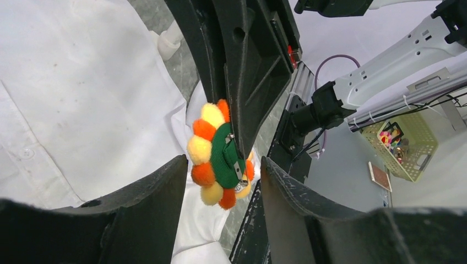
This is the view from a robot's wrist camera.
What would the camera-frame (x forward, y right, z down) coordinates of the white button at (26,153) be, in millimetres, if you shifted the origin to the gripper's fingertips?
(99, -212, 4)
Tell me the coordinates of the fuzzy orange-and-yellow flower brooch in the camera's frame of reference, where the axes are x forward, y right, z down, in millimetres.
(146, -6, 24)
